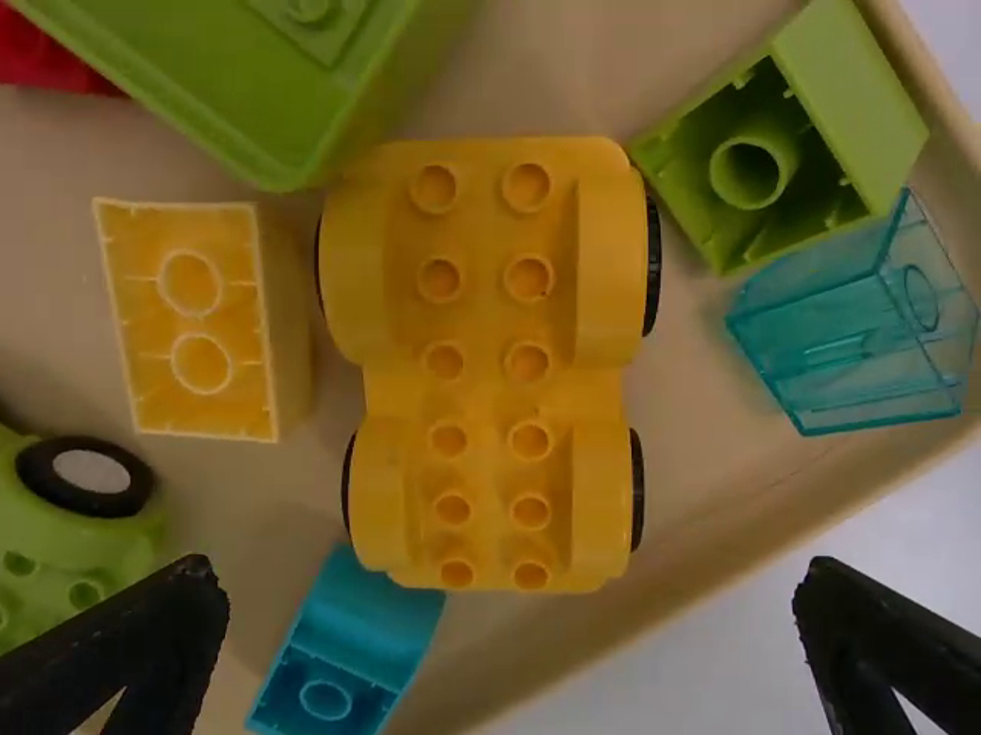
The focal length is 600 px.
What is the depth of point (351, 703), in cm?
15.0
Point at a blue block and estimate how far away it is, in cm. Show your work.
Pixel: (344, 645)
Endpoints: (289, 633), (406, 689)
Size in the image = sqrt((406 - 289)**2 + (689 - 633)**2) = 130 px
Real size ~ 3.2 cm
Distance from the camera = focal length * real size / size in the image = 600 * 3.2 / 130 = 14.8 cm
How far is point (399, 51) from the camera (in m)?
0.086
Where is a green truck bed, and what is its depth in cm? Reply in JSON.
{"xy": [278, 77], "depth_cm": 9.7}
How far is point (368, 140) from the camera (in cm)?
10.1
